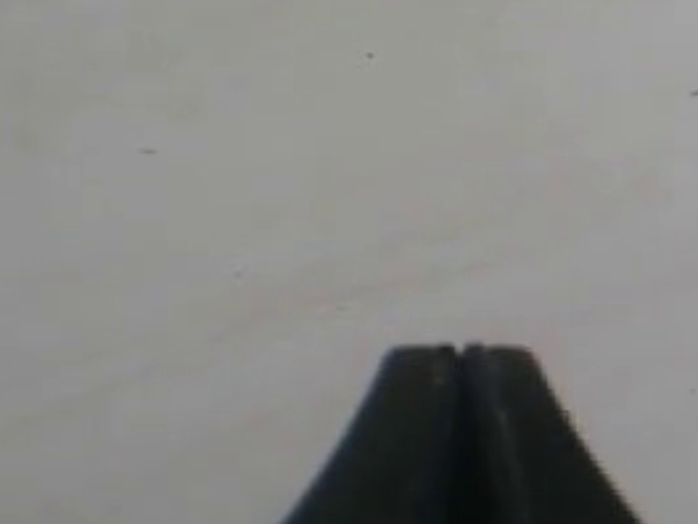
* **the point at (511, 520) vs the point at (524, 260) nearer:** The point at (511, 520)
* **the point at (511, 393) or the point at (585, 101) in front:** The point at (511, 393)
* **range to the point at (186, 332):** 0.339 m
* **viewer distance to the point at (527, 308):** 0.349 m
